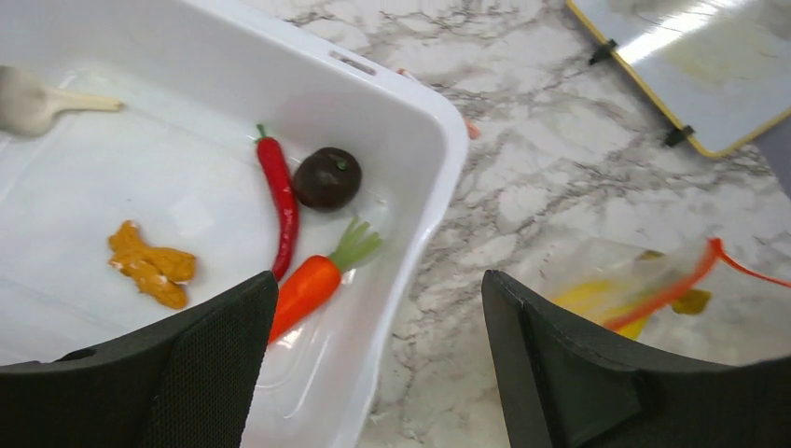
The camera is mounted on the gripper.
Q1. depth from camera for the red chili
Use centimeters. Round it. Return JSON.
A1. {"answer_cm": 39}

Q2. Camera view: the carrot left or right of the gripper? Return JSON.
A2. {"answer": "left"}

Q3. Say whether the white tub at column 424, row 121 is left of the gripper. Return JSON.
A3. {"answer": false}

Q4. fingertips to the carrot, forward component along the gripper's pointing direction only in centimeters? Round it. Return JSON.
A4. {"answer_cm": 12}

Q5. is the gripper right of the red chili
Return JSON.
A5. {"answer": true}

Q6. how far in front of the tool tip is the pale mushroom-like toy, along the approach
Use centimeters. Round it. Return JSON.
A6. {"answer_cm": 25}

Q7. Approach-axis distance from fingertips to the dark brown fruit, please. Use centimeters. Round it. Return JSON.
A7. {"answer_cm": 19}

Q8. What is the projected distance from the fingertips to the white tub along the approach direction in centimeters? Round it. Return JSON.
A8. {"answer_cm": 18}

